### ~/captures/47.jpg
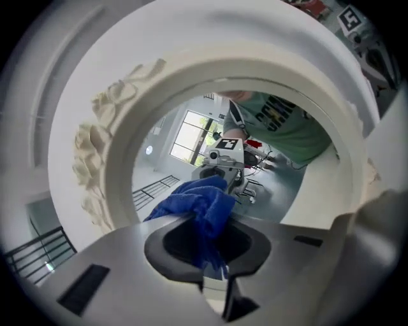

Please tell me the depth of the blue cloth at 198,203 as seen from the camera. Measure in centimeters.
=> 9.0
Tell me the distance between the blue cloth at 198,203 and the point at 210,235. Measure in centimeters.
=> 3.3
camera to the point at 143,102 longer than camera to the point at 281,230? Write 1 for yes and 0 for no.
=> 1
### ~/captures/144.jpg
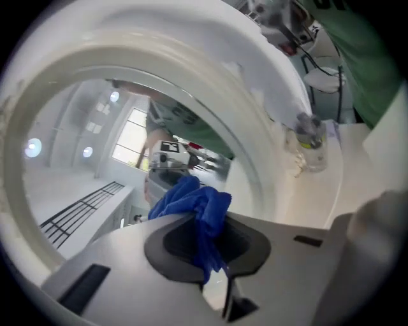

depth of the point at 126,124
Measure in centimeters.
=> 384.4
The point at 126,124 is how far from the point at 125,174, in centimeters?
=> 248.6
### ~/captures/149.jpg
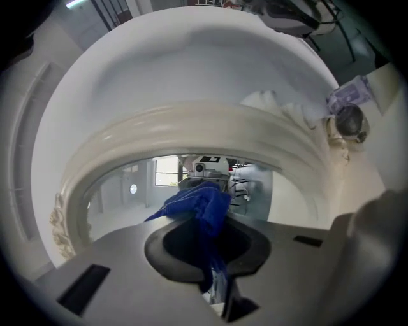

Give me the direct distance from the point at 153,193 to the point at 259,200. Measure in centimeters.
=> 506.1
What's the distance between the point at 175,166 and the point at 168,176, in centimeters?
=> 67.6
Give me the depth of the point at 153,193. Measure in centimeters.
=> 483.8
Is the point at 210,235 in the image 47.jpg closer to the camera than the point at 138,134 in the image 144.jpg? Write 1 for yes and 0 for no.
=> 1
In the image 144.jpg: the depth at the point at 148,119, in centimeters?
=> 50.2
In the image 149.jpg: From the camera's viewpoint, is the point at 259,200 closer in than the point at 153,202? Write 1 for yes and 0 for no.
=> 1
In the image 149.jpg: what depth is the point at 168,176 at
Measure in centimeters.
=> 504.2
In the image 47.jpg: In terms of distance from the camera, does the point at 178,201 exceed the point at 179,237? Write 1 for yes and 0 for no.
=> 1
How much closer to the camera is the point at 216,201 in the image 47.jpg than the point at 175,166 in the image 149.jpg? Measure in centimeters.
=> 501.9
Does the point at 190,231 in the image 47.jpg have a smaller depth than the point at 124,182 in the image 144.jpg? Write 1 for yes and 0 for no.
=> 1
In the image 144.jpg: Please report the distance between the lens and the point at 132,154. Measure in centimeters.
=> 405.9
